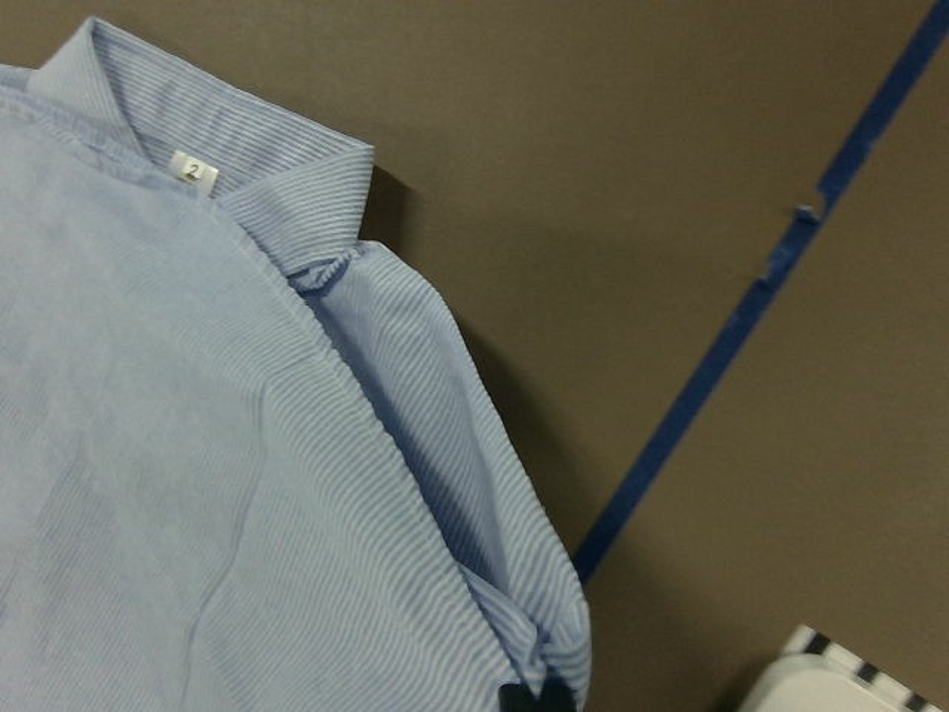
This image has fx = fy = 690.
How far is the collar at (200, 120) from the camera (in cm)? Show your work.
True size ≈ 14.5 cm
Opposite edges: (76, 32), (358, 232)
Size in pixels = √((358 - 76)² + (232 - 32)²) = 346 px
Depth = focal length · true size / size in pixels = 690 · 14.5 / 346 = 28.9 cm
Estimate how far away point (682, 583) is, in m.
0.273
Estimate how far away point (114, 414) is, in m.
0.281
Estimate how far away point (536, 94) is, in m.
0.284
